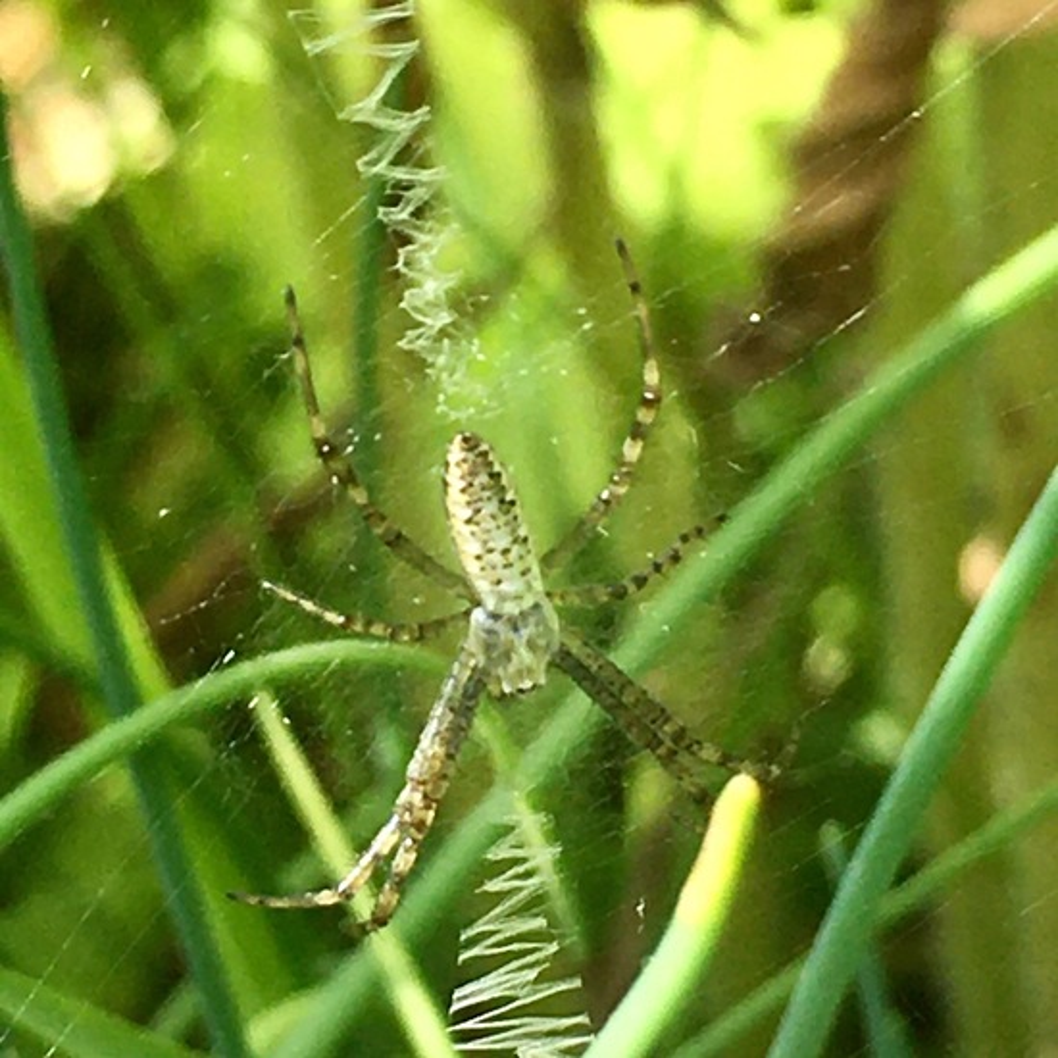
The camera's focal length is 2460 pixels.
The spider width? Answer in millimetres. I'd put it at 24 mm.
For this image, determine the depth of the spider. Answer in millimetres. Roughly 114 mm from the viewpoint.
